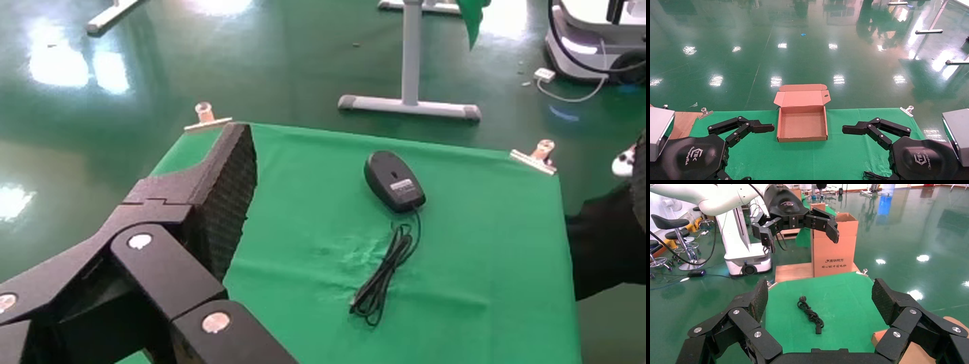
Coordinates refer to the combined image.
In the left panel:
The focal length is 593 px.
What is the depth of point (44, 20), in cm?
254.2
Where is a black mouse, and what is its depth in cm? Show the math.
Pixel: (395, 180)
Edge pixels: (376, 196), (410, 169)
Span in pixels = sqrt((410 - 376)^2 + (196 - 169)^2) = 43 px
Physical span: about 6.3 cm
Depth = focal length * physical span / span in pixels = 593 * 6.3 / 43 = 86.9 cm
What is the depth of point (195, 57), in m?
2.339
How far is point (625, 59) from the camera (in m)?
2.126
